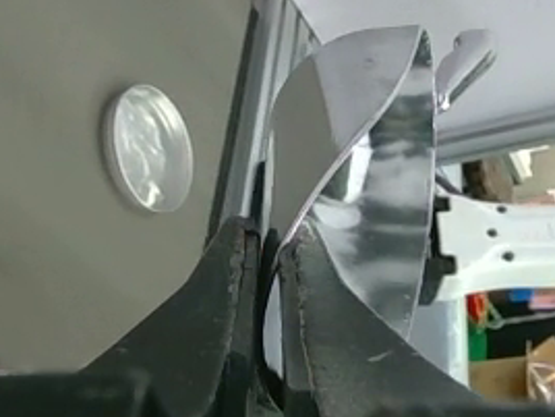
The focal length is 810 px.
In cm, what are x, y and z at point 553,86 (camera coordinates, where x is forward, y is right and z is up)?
(90.5, 31.1, 13.8)

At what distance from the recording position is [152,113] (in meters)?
0.557

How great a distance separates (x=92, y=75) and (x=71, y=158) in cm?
6.2

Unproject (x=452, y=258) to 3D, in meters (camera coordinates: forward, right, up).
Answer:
(0.564, 0.120, -0.033)

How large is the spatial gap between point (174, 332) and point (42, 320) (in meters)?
0.367

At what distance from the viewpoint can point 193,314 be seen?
97 mm

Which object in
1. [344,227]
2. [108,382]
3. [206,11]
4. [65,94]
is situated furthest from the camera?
[206,11]

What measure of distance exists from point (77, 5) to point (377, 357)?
0.469 meters

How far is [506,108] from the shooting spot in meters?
0.947

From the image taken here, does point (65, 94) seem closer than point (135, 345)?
No

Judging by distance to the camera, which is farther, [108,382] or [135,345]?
[135,345]

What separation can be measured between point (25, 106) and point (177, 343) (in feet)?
1.289

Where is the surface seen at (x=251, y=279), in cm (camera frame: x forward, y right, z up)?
(11.1, -0.4, -0.9)

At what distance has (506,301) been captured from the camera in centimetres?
383.4

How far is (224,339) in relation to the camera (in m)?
0.089

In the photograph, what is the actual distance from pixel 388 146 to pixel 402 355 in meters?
0.089

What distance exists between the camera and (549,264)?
563 mm

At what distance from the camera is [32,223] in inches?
17.39

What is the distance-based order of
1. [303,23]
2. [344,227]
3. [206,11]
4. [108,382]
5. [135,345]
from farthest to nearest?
[303,23]
[206,11]
[344,227]
[135,345]
[108,382]

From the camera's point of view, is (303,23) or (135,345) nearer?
(135,345)

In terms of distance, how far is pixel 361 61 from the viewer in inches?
6.54

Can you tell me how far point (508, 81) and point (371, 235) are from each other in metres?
0.792

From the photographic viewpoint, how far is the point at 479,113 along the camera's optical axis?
95.8 centimetres
